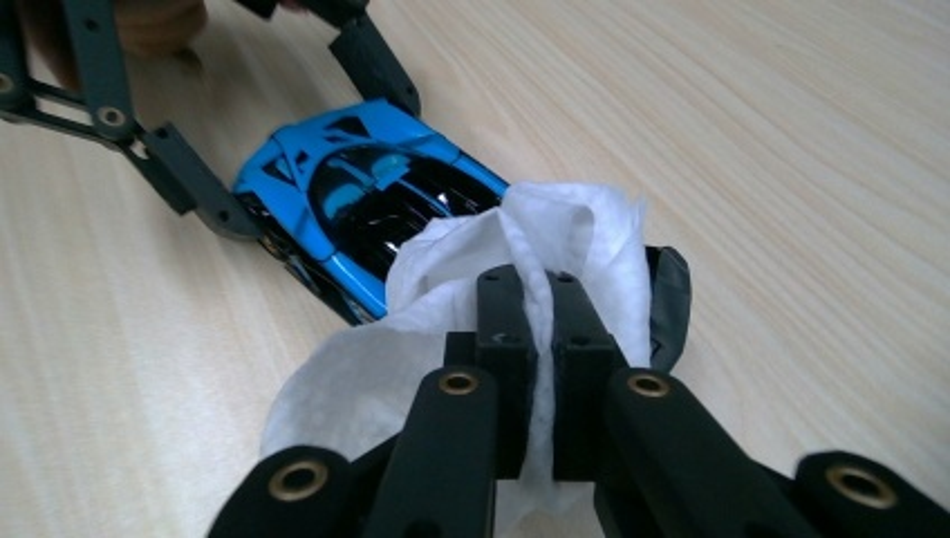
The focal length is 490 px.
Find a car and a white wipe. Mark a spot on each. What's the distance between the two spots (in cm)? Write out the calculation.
Car: pixel (355, 173), depth ≈ 15.5 cm
White wipe: pixel (563, 227), depth ≈ 11.1 cm
Gap across the image ≈ 6.2 cm
Depth gap = 15.5 − 11.1 = 4.4 cm
Straight-line distance = √(gap across the image² + depth gap²) = √(6.2² + 4.4²) = 7.6 cm
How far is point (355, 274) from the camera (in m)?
0.130
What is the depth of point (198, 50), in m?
0.224
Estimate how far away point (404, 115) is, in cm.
17.4
